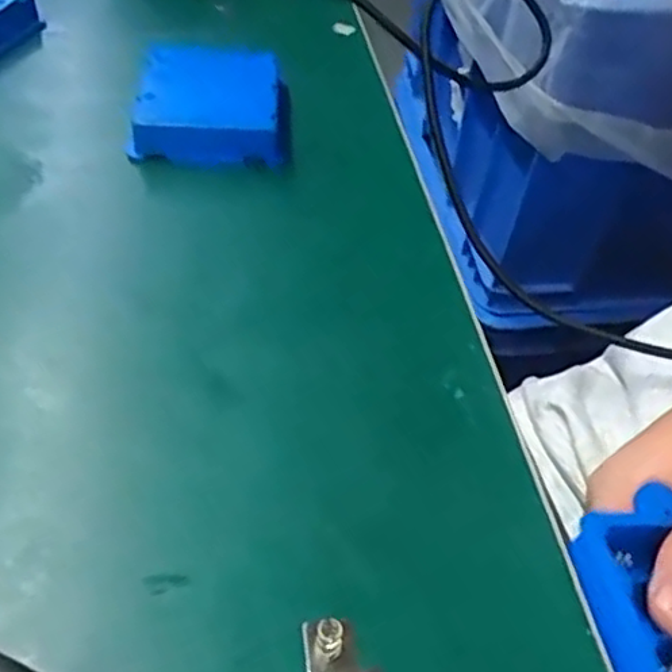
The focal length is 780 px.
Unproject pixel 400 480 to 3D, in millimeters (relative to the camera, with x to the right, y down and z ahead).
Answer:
(19, 43, 233)

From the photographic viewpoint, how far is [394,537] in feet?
0.719

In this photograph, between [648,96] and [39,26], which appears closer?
[39,26]

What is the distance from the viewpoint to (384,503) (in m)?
0.226

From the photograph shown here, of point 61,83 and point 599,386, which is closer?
point 61,83

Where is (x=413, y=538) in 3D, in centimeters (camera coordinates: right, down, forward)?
(2.2, 5.7, 22.0)

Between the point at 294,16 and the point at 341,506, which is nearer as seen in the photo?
the point at 341,506

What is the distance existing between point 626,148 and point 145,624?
464mm

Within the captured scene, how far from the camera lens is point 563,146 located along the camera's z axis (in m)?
0.537

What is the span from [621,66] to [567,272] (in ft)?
0.680

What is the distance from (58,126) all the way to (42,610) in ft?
0.695

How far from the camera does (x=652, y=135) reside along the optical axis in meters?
0.530

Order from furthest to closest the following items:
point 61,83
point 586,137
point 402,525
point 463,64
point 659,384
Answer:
1. point 463,64
2. point 586,137
3. point 659,384
4. point 61,83
5. point 402,525

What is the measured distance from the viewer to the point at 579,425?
0.373 metres

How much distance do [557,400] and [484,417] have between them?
0.156 meters

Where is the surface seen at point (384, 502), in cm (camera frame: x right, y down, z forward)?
(1.4, 4.8, 22.7)

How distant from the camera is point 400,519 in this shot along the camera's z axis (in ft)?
0.733

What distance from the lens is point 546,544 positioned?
21.9cm

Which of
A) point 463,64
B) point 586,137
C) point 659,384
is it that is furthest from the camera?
point 463,64

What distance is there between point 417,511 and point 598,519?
50 mm

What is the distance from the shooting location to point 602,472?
0.822 ft

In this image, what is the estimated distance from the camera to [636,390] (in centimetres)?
40.8

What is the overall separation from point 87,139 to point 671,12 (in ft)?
1.173
